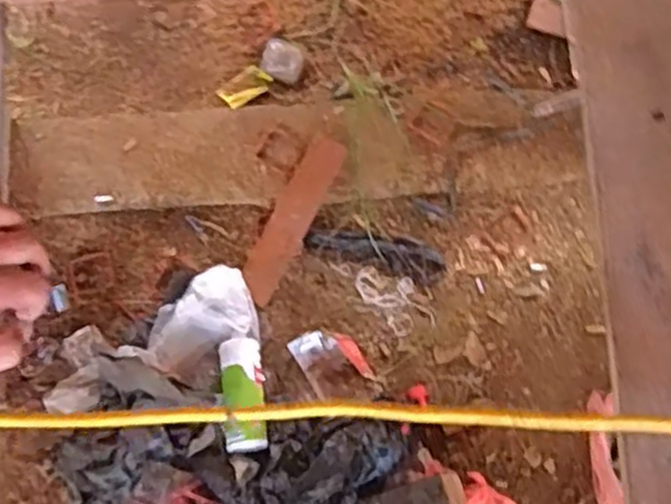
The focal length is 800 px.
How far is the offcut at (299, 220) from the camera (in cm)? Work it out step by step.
Opposite edges: (334, 138), (253, 301)
Real size ≈ 32.7 cm
Size in the image = √((334 - 253)² + (301 - 138)²) = 182 px
Depth = focal length · real size / size in the image = 800 · 32.7 / 182 = 143.7 cm
